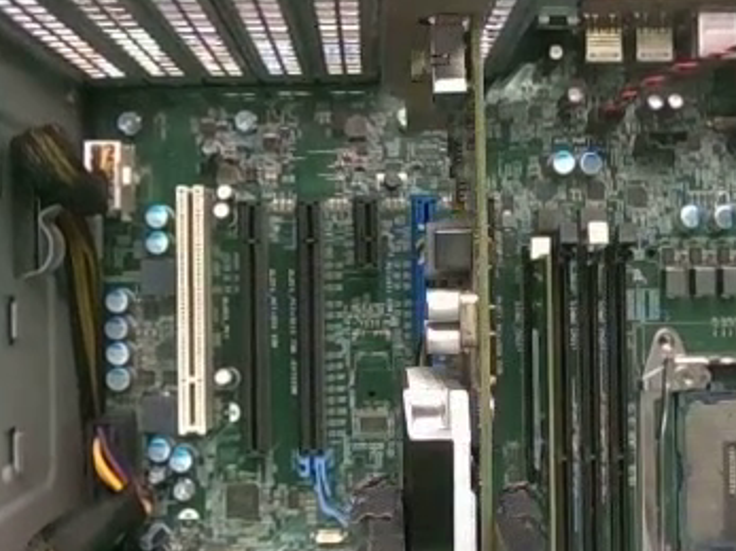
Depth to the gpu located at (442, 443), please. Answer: Somewhere near 5.3 inches.
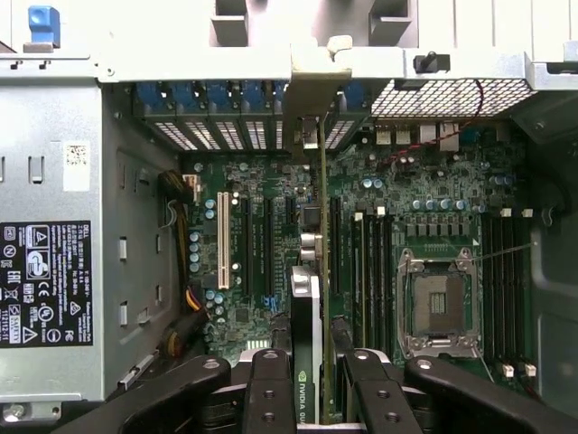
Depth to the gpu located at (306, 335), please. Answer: Somewhere near 5.2 inches.
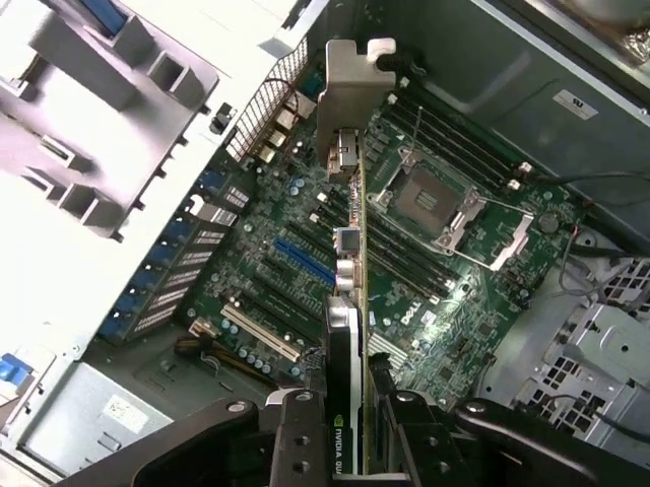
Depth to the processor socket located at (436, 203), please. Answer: Somewhere near 15.4 inches.
